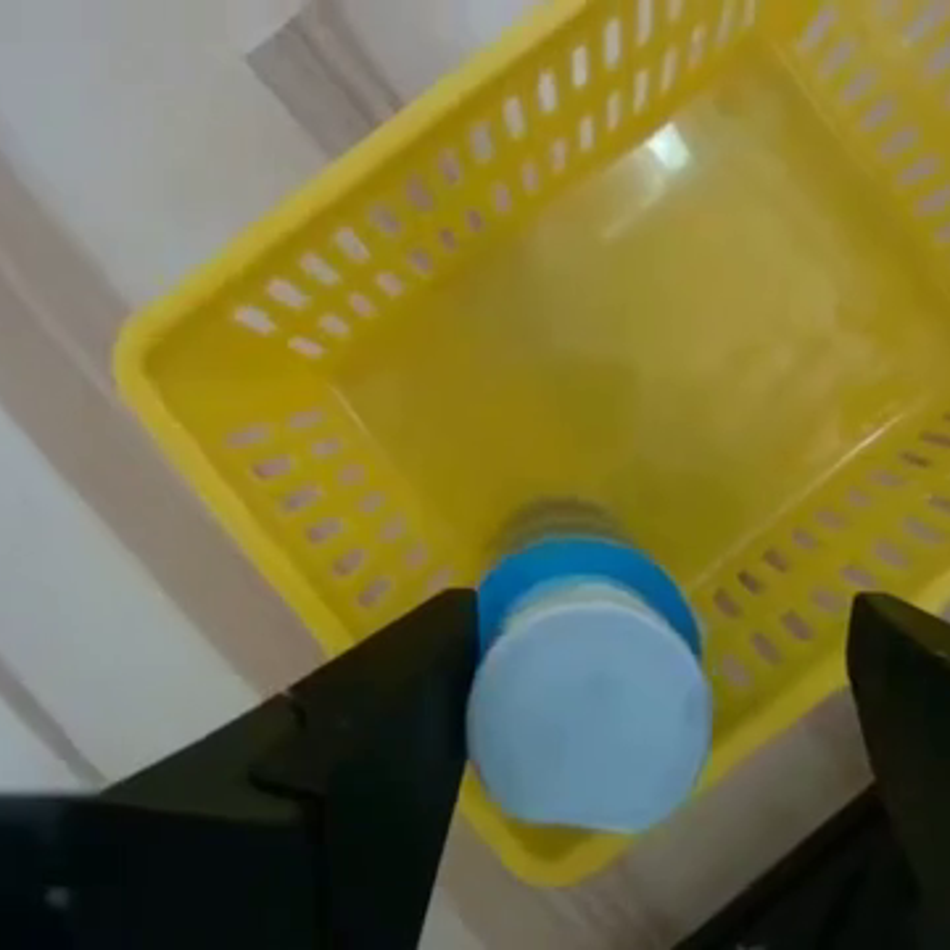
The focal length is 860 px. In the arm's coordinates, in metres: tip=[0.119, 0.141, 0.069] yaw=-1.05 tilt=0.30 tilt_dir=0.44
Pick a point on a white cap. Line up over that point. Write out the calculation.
White cap: at (587, 711)
Spot straight below the gripper: (667, 624)
Error right in the image ≈ -0.010 m
Error up in the image ≈ -0.006 m
Image right, in the arm's axes = (cos(yaw), sin(yaw)) = (cos(-1.05), sin(-1.05)) = (0.498, -0.867)
Image up, in the arm's axes = (-sin(yaw), cos(yaw)) = (0.867, 0.498)
Move = error right × image right + error up × image up = -0.010 × (0.498, -0.867) + (-0.006) × (0.867, 0.498) = (-0.010, 0.006) m
New position = tip + move = (0.119, 0.141) + (-0.010, 0.006) = (0.109, 0.147) m
Length of the move = √((-0.010)² + 0.006²) = 0.012 m
Lined up already (within 0.02 m)? 0.012 < 0.02, so yes
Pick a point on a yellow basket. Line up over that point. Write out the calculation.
Yellow basket: at (695, 344)
Spot straight below the gripper: (667, 624)
Error right in the image ≈ 0.016 m
Error up in the image ≈ 0.043 m
Image right, in the arm's axes = (cos(yaw), sin(yaw)) = (cos(-1.05), sin(-1.05)) = (0.498, -0.867)
Image up, in the arm's axes = (-sin(yaw), cos(yaw)) = (0.867, 0.498)
Move = error right × image right + error up × image up = 0.016 × (0.498, -0.867) + 0.043 × (0.867, 0.498) = (0.045, 0.008) m
New position = tip + move = (0.119, 0.141) + (0.045, 0.008) = (0.164, 0.149) m
Length of the move = √(0.045² + 0.008²) = 0.046 m
Lined up already (within 0.02 m)? 0.046 ≥ 0.02, so no
